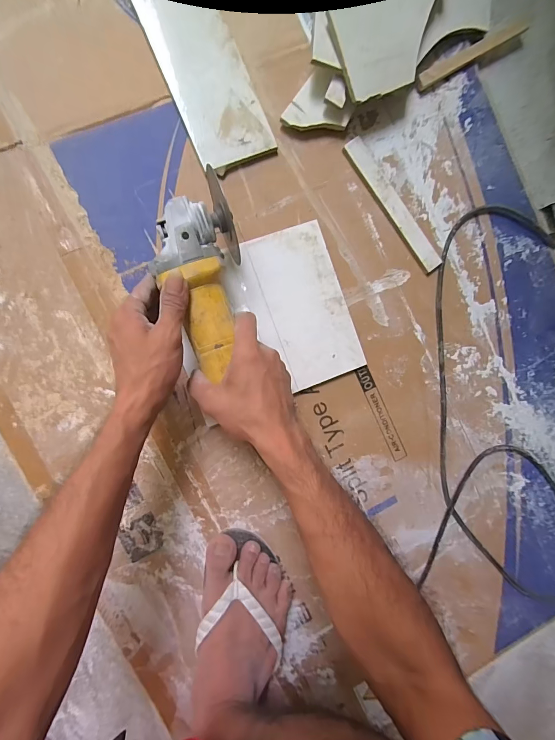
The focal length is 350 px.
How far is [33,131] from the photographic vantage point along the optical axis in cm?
40.8

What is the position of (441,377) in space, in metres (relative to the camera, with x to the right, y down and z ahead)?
(0.228, 0.011, 0.493)

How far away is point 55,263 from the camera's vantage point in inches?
16.37

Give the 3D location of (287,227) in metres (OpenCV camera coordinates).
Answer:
(0.013, -0.184, 0.458)

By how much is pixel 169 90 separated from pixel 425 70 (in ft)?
1.103

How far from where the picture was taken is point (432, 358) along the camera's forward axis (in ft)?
1.616

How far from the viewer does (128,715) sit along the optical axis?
1.483 feet

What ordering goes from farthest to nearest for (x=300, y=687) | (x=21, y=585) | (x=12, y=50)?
(x=300, y=687) > (x=12, y=50) > (x=21, y=585)

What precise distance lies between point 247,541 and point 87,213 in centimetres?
44.2

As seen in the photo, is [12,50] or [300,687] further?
[300,687]

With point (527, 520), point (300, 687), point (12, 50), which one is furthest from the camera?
point (527, 520)

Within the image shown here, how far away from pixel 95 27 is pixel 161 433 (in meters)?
0.480

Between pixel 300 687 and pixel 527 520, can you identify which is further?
pixel 527 520

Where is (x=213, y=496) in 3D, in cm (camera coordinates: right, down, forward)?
(-8.2, 16.1, 45.2)

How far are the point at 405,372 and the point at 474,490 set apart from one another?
204 millimetres

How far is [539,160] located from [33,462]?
795 mm

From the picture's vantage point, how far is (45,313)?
1.370 feet

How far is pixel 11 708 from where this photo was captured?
0.214 m

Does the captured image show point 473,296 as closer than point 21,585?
No

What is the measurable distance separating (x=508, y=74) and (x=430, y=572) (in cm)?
71.7

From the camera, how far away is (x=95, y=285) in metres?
0.424

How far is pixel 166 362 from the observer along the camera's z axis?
12.85 inches

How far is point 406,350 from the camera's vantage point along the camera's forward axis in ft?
1.602
